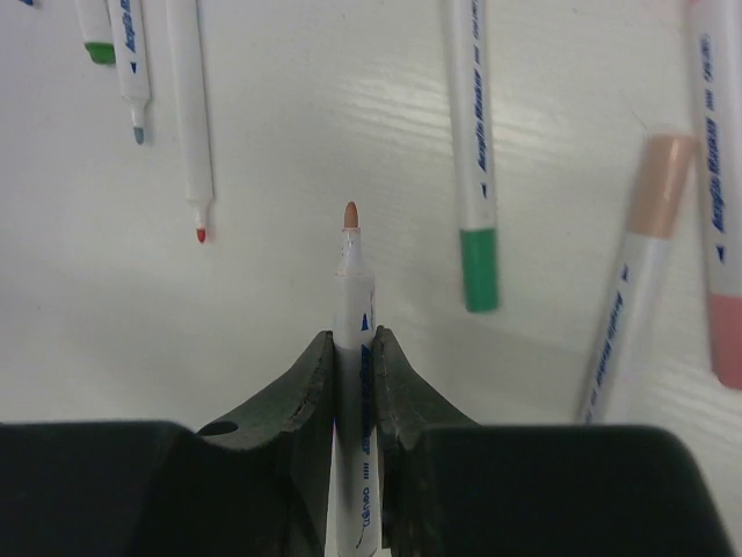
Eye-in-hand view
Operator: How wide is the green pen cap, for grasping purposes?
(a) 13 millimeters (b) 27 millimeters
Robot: (a) 13 millimeters
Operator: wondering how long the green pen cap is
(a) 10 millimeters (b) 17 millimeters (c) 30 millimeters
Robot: (c) 30 millimeters
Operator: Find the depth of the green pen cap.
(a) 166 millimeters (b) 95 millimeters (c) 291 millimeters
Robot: (a) 166 millimeters
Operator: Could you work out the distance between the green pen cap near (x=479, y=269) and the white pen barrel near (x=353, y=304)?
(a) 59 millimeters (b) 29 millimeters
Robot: (a) 59 millimeters
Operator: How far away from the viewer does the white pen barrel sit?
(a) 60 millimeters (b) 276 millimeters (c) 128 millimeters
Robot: (c) 128 millimeters
